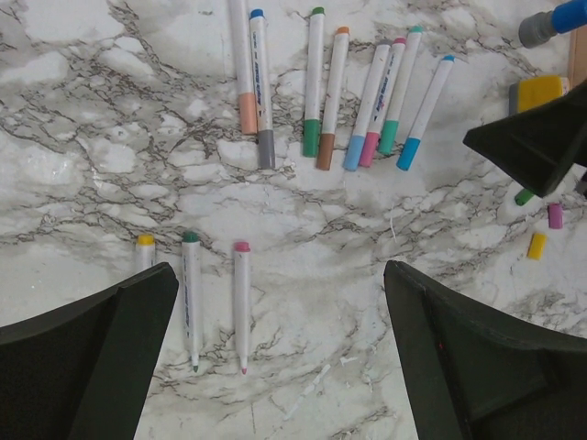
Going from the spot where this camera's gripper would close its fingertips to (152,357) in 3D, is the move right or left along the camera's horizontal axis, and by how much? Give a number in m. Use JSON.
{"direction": "left", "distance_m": 0.044}

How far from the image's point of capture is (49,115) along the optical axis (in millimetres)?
240

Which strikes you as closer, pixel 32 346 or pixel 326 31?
pixel 32 346

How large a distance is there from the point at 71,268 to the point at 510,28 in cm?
48.0

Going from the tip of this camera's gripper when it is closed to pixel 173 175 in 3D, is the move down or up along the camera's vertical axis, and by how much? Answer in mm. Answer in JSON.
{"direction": "up", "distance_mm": 56}

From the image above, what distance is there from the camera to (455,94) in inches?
14.41

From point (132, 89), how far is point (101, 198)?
0.268 feet

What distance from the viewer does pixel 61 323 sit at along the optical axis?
0.083m

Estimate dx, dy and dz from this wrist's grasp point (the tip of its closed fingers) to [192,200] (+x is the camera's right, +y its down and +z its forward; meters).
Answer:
(-0.074, -0.038, 0.130)

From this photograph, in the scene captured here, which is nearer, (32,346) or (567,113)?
(32,346)

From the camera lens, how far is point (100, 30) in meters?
0.246

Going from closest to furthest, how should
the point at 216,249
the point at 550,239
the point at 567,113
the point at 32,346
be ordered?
the point at 32,346, the point at 567,113, the point at 216,249, the point at 550,239

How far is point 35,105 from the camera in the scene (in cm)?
23.7

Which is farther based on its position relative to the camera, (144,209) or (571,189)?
(571,189)

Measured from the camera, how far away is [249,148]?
11.51 inches

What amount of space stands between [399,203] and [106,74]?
0.880ft

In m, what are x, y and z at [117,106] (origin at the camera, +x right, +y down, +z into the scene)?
(-0.128, -0.084, 0.254)

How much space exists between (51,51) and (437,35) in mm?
331

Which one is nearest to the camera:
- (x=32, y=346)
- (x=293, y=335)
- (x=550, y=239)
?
(x=32, y=346)

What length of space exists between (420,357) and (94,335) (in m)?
0.092

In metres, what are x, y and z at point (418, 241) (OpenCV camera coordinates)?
(0.124, 0.017, 0.364)

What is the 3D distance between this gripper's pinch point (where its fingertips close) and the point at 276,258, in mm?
161

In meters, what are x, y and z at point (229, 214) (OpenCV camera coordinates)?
(-0.054, -0.009, 0.291)

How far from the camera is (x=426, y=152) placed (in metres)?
0.358

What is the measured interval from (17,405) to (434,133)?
0.372 meters

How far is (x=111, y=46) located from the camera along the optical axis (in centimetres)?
25.0

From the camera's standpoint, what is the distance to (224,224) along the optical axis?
0.951 feet
